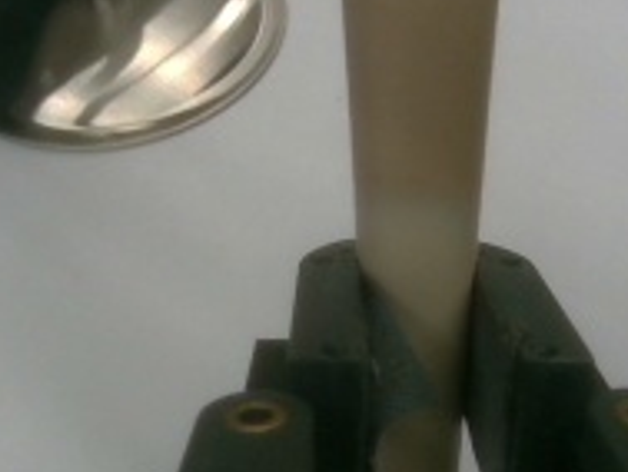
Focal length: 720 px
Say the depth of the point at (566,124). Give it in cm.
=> 28.3 centimetres
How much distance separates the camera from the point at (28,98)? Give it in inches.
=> 11.2 inches
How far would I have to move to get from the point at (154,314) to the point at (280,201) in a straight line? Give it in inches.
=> 2.4 inches
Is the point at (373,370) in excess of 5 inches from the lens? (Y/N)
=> N
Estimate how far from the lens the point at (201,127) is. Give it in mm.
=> 287 millimetres
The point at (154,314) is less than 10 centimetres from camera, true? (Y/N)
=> N
